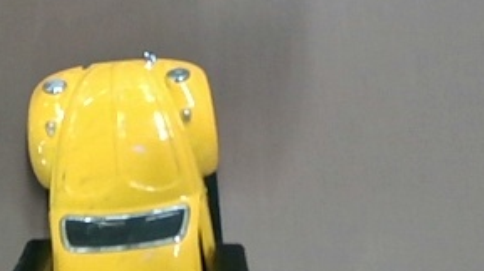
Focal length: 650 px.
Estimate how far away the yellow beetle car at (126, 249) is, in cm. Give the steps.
Real span ≈ 3.7 cm
Edge pixels: (54, 256), (214, 242)
Span in the image = √((214 − 54)² + (256 − 242)²) = 161 px
Depth = focal length × real span / span in the image = 650 × 3.7 / 161 = 14.9 cm
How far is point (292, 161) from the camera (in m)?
0.181
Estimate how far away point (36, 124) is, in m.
0.160
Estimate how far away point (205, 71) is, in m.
0.180
